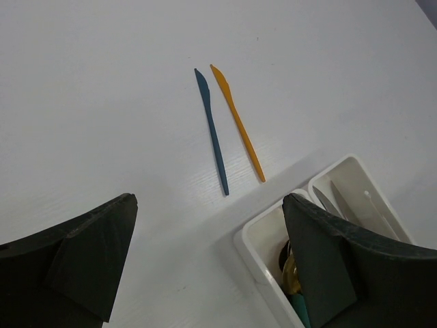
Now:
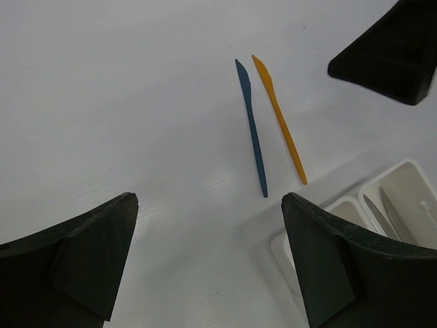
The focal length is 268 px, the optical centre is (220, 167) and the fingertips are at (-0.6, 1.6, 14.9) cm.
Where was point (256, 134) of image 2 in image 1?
[216, 137]
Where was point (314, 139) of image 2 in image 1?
[269, 139]
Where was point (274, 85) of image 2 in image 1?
[231, 91]
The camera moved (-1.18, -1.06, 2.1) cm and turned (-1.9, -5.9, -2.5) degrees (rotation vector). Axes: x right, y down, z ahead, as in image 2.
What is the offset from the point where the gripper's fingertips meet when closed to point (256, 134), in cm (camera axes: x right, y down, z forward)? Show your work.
Match in image 1: (216, 137)
Lens distortion: small
Without the rotation = (216, 137) rotated by (1.9, 5.9, 2.5) degrees = (245, 128)
Parallax in x = 245 − 256 = -11 px
Pixels from centre = 245 − 220 = 25 px
Depth = (focal length × move right − pixels from centre × move ahead) ÷ parallax = (268 × (-1.18) − 25 × 2.1) ÷ (-11) = (-316.24 − 52.5) ÷ (-11) = -368.74 ÷ (-11) = 33.5 cm
Right of the camera = (x − centre x) × depth ÷ focal length = (256 − 220) × 33.5 ÷ 268 = 4.5 cm
Down from the camera = (y − centre y) × depth ÷ focal length = (134 − 167) × 33.5 ÷ 268 = -4.1 cm
From the fingertips = (right, down, depth) − fingertips = (4.5, -4.1, 33.5) − (-0.6, 1.6, 14.9) = (5.1, -5.7, 18.6) cm
Between the fingers? no
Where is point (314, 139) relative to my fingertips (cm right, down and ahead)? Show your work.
Match in image 1: (269, 139)
Lens distortion: small
Without the rotation = (269, 139) rotated by (1.9, 5.9, 2.5) degrees = (300, 132)
Parallax in x = 300 − 314 = -14 px
Pixels from centre = 300 − 220 = 80 px
Depth = (focal length × move right − pixels from centre × move ahead) ÷ parallax = (268 × (-1.18) − 80 × 2.1) ÷ (-14) = (-316.24 − 168) ÷ (-14) = -484.24 ÷ (-14) = 34.6 cm
Right of the camera = (x − centre x) × depth ÷ focal length = (314 − 220) × 34.6 ÷ 268 = 12.1 cm
Down from the camera = (y − centre y) × depth ÷ focal length = (139 − 167) × 34.6 ÷ 268 = -3.6 cm
From the fingertips = (right, down, depth) − fingertips = (12.1, -3.6, 34.6) − (-0.6, 1.6, 14.9) = (12.7, -5.2, 19.7) cm
Between the fingers? no
